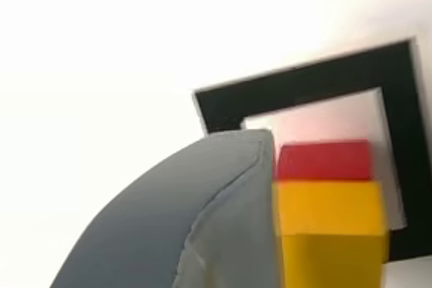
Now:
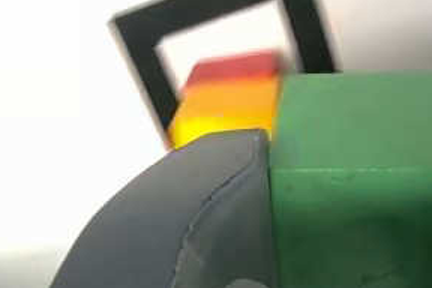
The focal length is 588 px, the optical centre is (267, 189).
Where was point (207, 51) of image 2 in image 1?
[297, 135]
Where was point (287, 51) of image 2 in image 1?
[382, 143]
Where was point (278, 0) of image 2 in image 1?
[376, 91]
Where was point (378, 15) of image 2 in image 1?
out of view
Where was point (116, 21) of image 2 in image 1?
[197, 95]
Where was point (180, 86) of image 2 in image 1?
hidden
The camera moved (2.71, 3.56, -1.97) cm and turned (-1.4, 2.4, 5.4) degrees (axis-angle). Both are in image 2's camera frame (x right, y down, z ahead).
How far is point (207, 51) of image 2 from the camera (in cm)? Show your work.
Same point in image 1: (297, 135)
Lens distortion: small
Without the rotation = (297, 135) rotated by (1.4, -2.4, -5.4) degrees = (267, 119)
Shift in y = 119 − 51 = 68 px
Pixels from centre = 119 − 189 = -70 px
Depth = (focal length × move down − pixels from centre × move ahead) ÷ shift = (588 × 3.56 − (-70) × (-1.97)) ÷ 68 = (2093.28 − 137.9) ÷ 68 = 1955.38 ÷ 68 = 28.8 cm
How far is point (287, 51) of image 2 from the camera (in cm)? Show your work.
Same point in image 1: (382, 143)
Lens distortion: small
Without the rotation = (382, 143) rotated by (1.4, -2.4, -5.4) degrees = (351, 119)
Shift in y = 119 − 51 = 68 px
Pixels from centre = 119 − 189 = -70 px
Depth = (focal length × move down − pixels from centre × move ahead) ÷ shift = (588 × 3.56 − (-70) × (-1.97)) ÷ 68 = (2093.28 − 137.9) ÷ 68 = 1955.38 ÷ 68 = 28.8 cm
